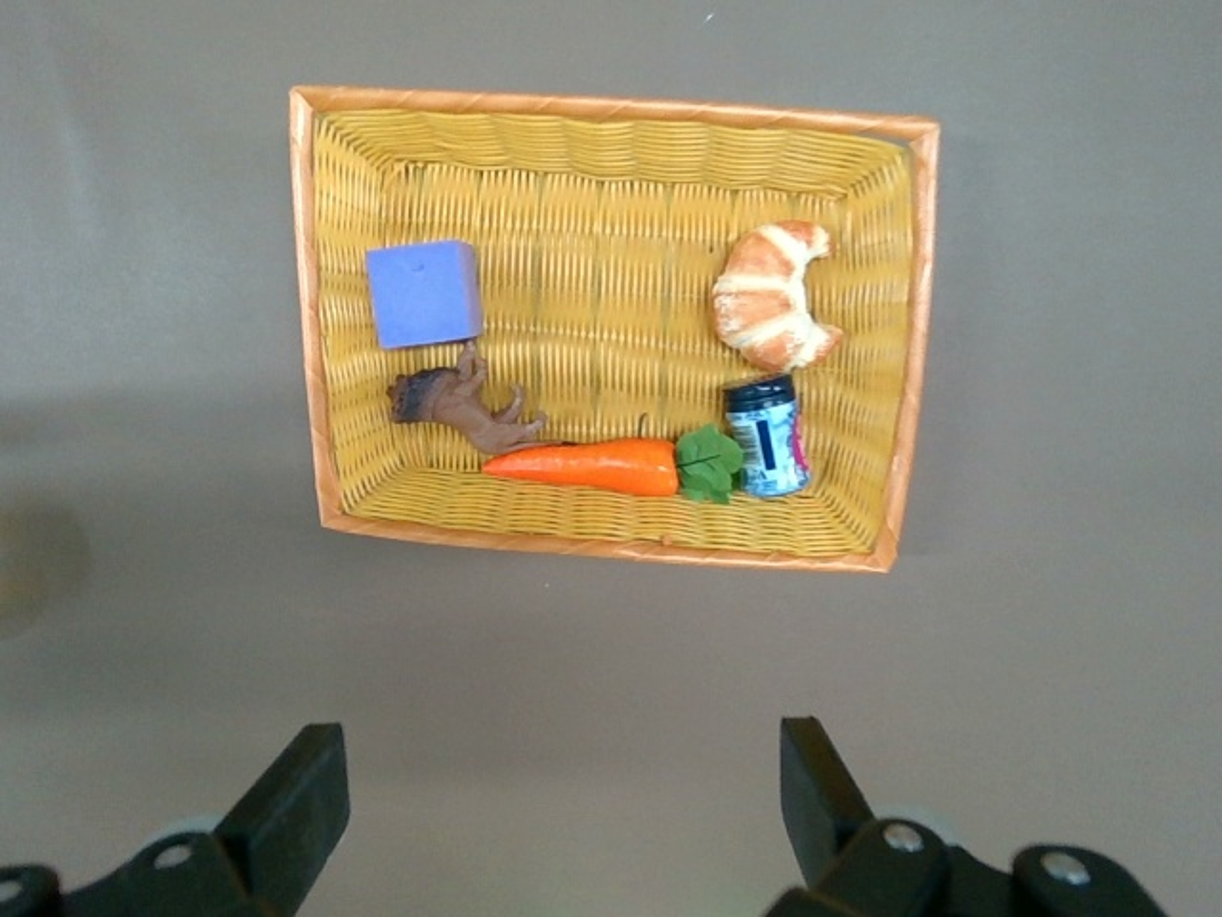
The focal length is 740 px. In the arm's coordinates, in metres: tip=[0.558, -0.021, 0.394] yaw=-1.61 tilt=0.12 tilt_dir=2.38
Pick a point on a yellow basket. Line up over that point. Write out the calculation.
Yellow basket: at (611, 115)
Spot straight below the gripper: (637, 436)
Error right in the picture ≈ -0.013 m
Error up in the picture ≈ 0.204 m
Picture right, in the arm's axes = (cos(yaw), sin(yaw)) = (cos(-1.61), sin(-1.61)) = (-0.039, -0.999)
Picture up, in the arm's axes = (-sin(yaw), cos(yaw)) = (0.999, -0.039)
Move = error right * picture right + error up * picture up = -0.013 * (-0.039, -0.999) + 0.204 * (0.999, -0.039) = (0.204, 0.005) m
Target = tip + move = (0.558, -0.021) + (0.204, 0.005) = (0.762, -0.016) m
Length of the move = sqrt(0.204^2 + 0.005^2) = 0.204 m
Lined up already (within 0.02 m)? 0.204 >= 0.02, so no
